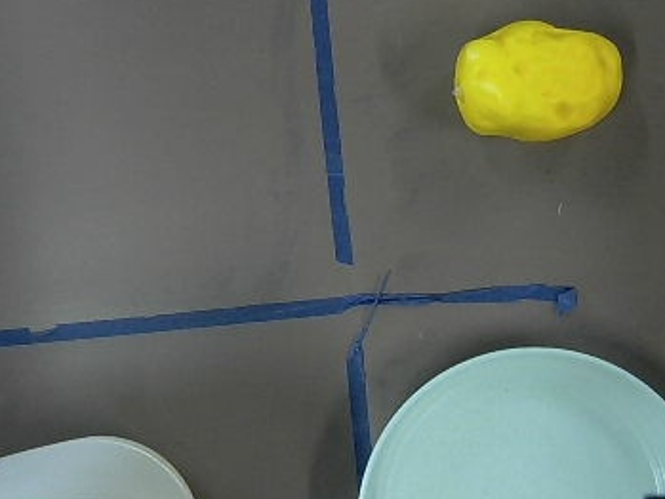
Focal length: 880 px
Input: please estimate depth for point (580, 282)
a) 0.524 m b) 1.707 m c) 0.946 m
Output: a) 0.524 m
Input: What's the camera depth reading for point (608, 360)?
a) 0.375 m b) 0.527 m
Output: b) 0.527 m
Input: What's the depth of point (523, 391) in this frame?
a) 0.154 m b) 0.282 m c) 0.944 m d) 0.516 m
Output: d) 0.516 m
